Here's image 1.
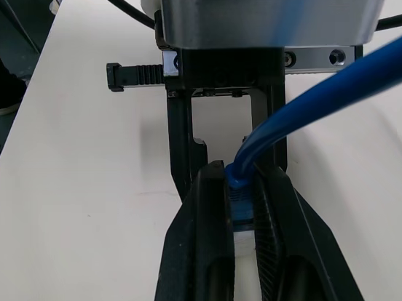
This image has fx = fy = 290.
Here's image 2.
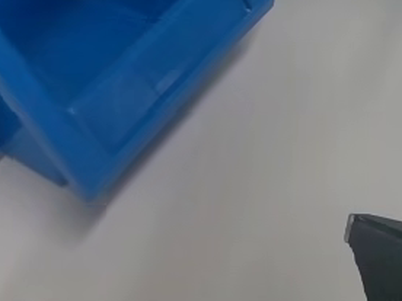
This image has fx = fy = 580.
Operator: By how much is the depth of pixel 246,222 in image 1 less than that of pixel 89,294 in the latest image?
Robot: 10 cm
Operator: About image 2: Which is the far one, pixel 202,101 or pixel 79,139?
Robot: Pixel 202,101
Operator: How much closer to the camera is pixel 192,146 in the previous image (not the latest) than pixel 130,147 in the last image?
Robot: 8 cm
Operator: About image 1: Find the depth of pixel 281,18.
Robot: ~6 cm
